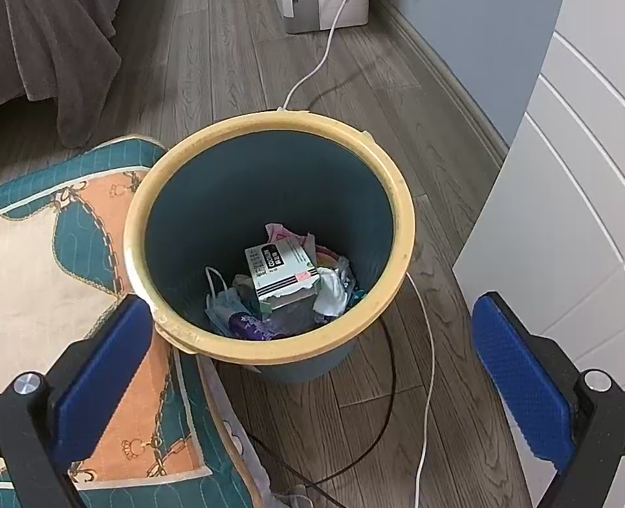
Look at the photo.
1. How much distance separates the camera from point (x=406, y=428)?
47.8cm
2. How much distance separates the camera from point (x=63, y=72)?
65.1cm
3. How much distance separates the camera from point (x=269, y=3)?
106.6cm
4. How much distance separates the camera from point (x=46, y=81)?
62.8cm
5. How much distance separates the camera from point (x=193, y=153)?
38.6cm
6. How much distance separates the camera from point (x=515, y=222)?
37.6cm
